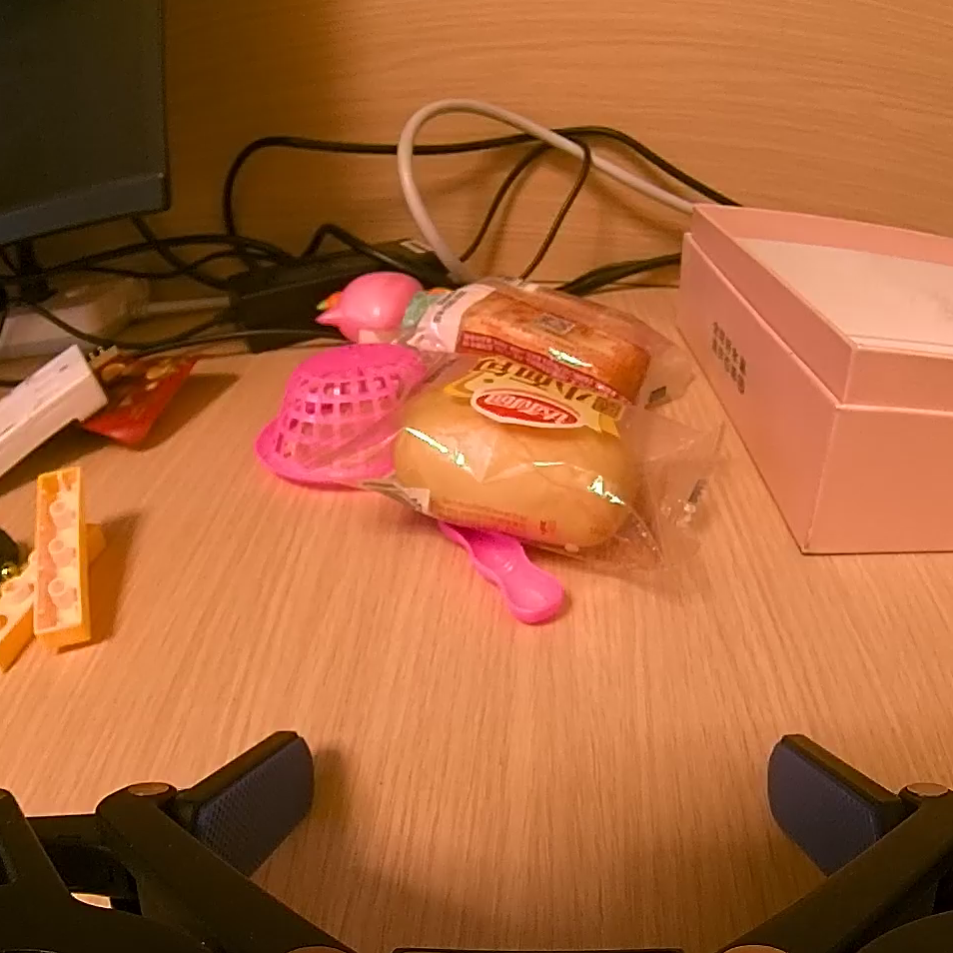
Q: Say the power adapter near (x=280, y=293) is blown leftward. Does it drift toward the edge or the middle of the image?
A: the edge
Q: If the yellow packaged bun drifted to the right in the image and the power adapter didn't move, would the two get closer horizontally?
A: no
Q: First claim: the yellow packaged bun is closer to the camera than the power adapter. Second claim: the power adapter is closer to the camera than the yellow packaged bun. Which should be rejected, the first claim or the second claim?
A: the second claim
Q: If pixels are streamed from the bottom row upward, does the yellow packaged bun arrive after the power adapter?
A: no
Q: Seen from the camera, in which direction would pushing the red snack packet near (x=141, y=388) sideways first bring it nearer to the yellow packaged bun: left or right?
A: right
